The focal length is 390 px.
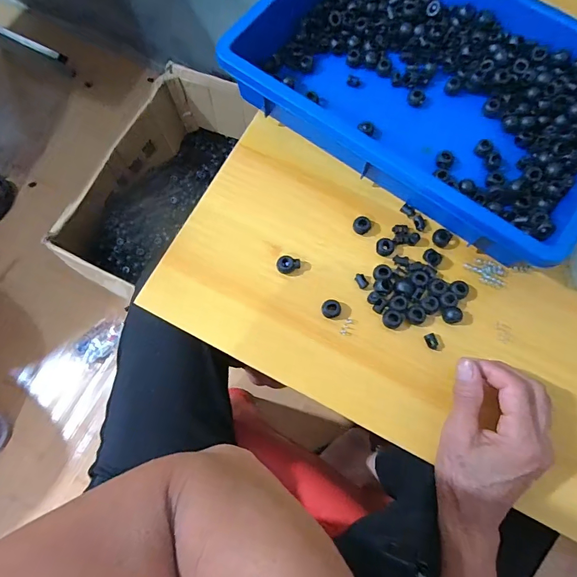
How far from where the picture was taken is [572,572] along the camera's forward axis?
74.7 centimetres

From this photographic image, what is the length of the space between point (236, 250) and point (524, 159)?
293 mm

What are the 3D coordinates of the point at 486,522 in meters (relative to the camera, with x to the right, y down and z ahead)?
(0.142, 0.167, 0.282)

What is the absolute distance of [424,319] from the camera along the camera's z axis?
349 mm

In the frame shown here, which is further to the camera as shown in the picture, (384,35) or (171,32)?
(171,32)

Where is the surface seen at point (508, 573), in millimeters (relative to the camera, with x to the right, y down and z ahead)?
(197, 255, 352)

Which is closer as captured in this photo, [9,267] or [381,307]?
[381,307]

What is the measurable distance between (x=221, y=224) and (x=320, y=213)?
97mm

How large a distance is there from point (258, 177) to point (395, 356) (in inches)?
8.62

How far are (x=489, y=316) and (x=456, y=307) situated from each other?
0.035m

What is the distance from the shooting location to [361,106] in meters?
0.411

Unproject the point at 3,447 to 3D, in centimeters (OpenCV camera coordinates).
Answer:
(-54.2, 30.2, 75.0)

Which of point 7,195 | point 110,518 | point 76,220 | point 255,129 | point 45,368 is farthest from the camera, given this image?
point 7,195

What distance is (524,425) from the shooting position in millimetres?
273

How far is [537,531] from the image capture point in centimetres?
36.3

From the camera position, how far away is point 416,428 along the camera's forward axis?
326 mm

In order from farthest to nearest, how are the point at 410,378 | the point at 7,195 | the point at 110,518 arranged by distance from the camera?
the point at 7,195 > the point at 410,378 > the point at 110,518

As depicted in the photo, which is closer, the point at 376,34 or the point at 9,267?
the point at 376,34

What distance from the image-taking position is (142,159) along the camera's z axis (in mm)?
812

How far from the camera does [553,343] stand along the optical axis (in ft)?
1.156

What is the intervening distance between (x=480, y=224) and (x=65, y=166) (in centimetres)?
93.5

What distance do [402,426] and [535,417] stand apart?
0.098 meters

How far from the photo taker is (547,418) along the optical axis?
0.286 m
